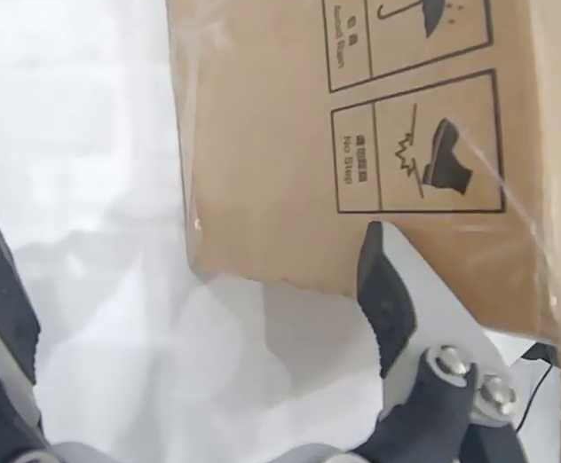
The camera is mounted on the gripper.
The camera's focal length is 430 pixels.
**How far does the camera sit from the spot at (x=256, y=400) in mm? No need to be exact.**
256

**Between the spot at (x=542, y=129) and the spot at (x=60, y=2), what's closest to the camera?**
spot at (x=542, y=129)

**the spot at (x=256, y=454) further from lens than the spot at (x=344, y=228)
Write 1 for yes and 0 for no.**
1

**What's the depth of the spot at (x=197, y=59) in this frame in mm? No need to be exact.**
193

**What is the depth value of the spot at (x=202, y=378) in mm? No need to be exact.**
231

